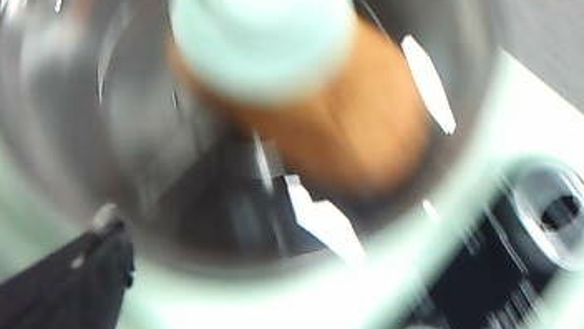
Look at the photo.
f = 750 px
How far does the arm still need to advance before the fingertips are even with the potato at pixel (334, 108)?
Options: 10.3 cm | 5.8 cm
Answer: 10.3 cm
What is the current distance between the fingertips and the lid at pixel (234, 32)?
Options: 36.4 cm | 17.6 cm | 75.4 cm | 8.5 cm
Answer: 8.5 cm
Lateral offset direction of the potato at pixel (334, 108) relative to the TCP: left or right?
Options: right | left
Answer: left
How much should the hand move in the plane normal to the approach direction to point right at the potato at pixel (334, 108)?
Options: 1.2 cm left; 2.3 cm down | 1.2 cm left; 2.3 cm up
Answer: 1.2 cm left; 2.3 cm down
